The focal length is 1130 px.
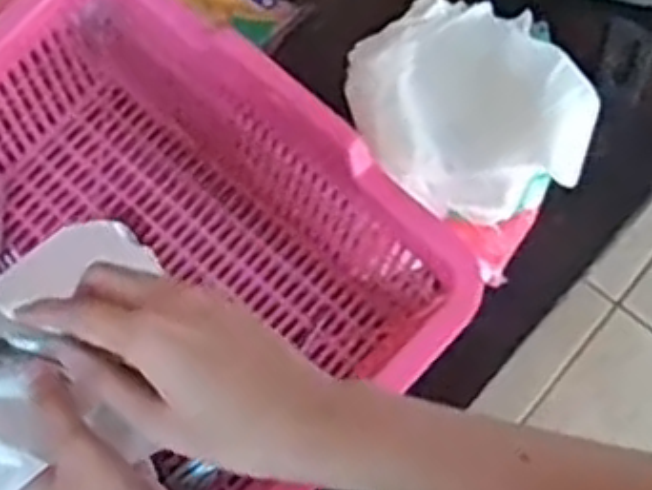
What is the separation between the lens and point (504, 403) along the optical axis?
4.875 feet

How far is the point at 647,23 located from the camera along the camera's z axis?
739 mm

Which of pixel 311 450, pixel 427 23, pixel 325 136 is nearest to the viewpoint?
pixel 311 450

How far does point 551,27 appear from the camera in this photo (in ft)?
2.435

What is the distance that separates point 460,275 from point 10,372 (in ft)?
0.825

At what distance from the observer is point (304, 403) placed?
441 mm

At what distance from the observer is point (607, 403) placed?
1485 millimetres

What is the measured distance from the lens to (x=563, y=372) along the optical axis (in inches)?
58.74

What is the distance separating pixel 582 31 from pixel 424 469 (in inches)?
15.99

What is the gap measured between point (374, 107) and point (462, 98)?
0.053 metres

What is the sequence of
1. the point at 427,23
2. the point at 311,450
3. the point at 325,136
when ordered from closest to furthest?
the point at 311,450 → the point at 325,136 → the point at 427,23

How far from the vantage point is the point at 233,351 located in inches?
17.26

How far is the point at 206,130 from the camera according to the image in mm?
700

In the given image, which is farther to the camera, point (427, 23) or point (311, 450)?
point (427, 23)

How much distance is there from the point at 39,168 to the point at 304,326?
0.198 m

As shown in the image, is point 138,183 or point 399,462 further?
point 138,183

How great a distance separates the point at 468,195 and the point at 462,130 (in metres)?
0.039

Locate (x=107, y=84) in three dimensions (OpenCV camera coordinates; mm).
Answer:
(-141, -103, 730)

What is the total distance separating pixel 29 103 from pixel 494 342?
333 millimetres

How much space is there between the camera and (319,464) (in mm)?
437

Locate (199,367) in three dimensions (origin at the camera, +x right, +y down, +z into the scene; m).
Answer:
(-0.049, 0.047, 0.435)

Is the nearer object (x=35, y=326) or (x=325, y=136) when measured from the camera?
(x=35, y=326)

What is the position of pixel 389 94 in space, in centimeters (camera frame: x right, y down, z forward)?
(3.6, -8.7, 67.3)
